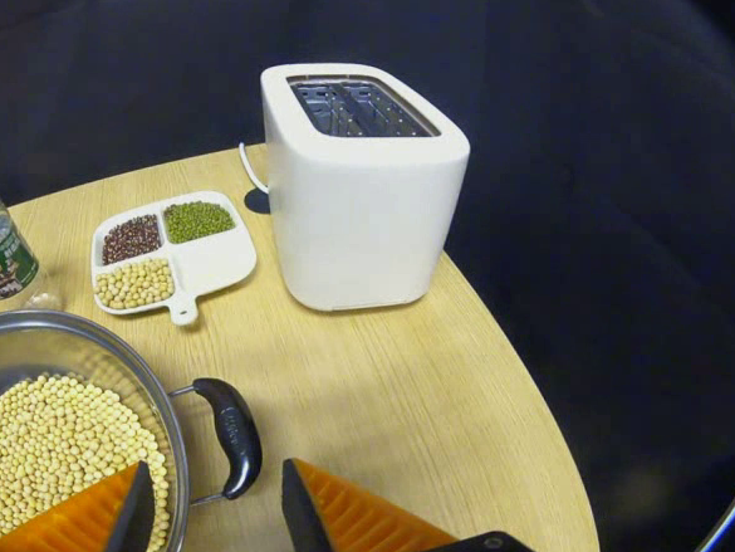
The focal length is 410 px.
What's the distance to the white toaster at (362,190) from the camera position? 8.6 inches.
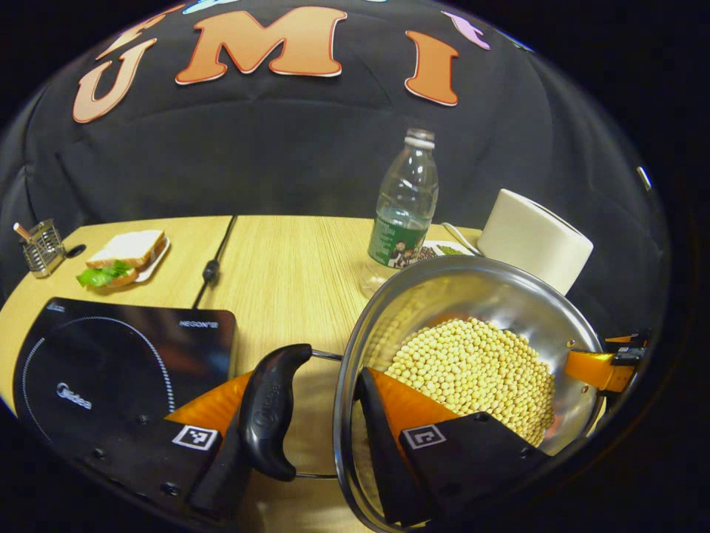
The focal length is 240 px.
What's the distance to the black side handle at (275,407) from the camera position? 3.1 inches.
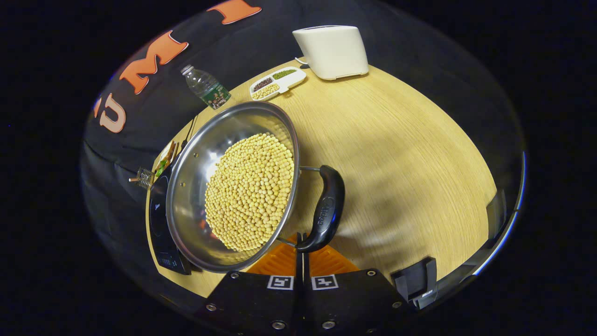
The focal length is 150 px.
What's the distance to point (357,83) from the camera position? 8.7 inches.
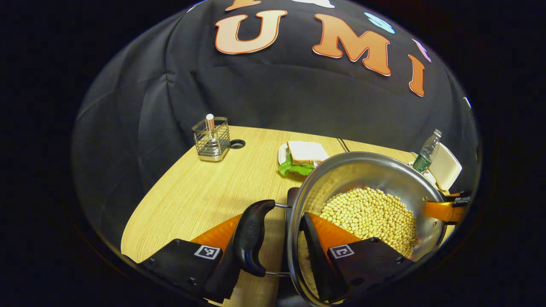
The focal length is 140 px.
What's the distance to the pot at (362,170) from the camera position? 7.9 inches.
